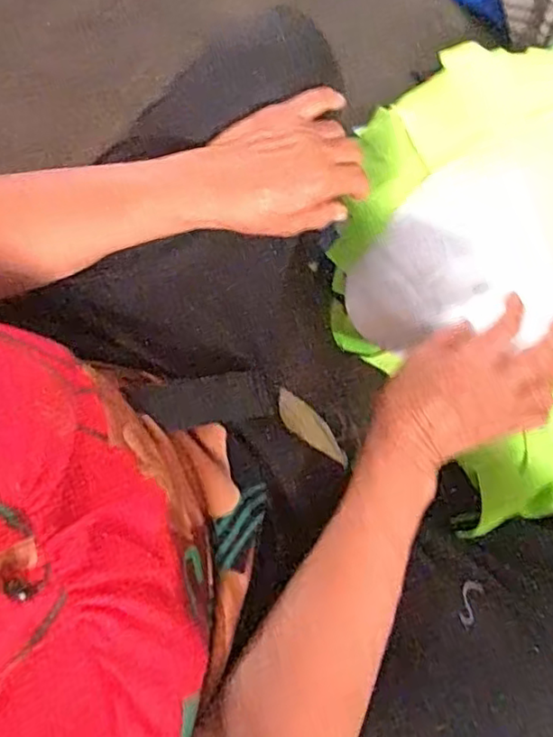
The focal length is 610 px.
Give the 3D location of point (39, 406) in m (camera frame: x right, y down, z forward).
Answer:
(-0.112, 0.013, 0.316)

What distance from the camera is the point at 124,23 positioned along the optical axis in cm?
89.6

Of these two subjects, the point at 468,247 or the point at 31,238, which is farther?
the point at 468,247

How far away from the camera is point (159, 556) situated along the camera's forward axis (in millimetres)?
335

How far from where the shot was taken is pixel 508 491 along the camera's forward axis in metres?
0.530

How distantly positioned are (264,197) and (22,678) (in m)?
0.284

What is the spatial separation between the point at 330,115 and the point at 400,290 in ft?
0.548

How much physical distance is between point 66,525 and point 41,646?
1.97 inches

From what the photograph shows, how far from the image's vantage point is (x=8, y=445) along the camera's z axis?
0.288 m

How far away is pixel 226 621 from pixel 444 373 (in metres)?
0.202

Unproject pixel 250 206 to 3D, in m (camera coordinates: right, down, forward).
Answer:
(-0.017, -0.114, 0.408)

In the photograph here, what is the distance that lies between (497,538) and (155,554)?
0.311 m

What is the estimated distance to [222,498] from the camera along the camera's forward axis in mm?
419

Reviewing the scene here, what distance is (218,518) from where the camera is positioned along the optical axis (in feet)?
1.357

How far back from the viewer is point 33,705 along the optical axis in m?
0.244

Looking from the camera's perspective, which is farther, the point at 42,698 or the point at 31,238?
the point at 31,238

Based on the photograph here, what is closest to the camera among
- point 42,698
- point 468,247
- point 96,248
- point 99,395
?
point 42,698

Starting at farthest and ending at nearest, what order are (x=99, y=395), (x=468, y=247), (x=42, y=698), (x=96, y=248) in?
1. (x=468, y=247)
2. (x=96, y=248)
3. (x=99, y=395)
4. (x=42, y=698)

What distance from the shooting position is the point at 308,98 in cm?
41.9

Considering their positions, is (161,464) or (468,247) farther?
(468,247)

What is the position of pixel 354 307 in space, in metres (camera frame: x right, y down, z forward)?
(0.072, -0.060, 0.553)

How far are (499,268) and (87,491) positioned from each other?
1.171 ft

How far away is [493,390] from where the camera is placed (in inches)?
16.37
